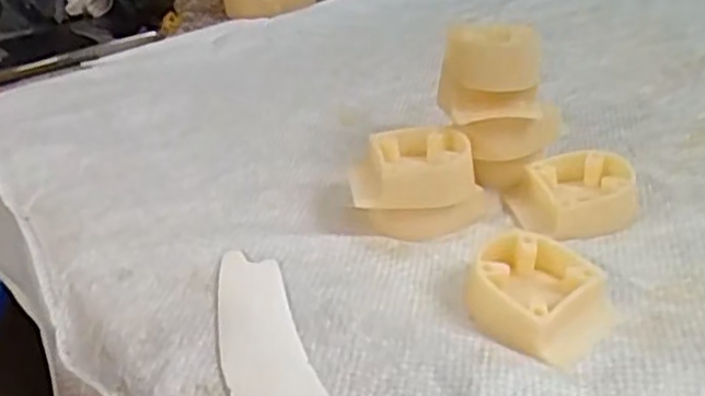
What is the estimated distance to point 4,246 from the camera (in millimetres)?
439

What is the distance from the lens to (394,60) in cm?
56.1

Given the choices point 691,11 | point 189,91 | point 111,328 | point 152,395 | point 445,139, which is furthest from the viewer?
point 691,11

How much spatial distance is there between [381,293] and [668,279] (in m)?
0.131

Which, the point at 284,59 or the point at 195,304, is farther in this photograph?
the point at 284,59

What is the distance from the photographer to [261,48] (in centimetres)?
59.9

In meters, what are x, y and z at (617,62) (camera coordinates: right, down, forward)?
(0.197, -0.100, 0.546)

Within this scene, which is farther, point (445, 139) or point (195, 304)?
point (445, 139)

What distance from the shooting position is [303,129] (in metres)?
0.474

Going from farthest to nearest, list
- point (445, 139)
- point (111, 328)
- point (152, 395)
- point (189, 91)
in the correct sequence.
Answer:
point (189, 91) > point (445, 139) > point (111, 328) > point (152, 395)

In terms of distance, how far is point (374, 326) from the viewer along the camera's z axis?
1.030 feet

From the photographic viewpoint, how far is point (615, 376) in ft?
0.933

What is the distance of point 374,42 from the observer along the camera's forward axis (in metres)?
0.595

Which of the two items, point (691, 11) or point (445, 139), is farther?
point (691, 11)

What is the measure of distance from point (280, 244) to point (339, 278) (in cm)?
3.9

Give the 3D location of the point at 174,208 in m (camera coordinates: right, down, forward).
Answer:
(-0.096, 0.006, 0.396)

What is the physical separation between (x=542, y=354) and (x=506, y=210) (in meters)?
0.106

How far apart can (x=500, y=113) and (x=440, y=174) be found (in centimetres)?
4.9

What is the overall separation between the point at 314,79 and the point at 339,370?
0.291m

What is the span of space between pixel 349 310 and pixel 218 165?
15.6 centimetres

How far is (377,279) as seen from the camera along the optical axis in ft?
1.117

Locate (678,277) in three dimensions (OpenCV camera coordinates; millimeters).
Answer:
(148, 36, 335)

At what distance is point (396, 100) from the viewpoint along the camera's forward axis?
1.677ft
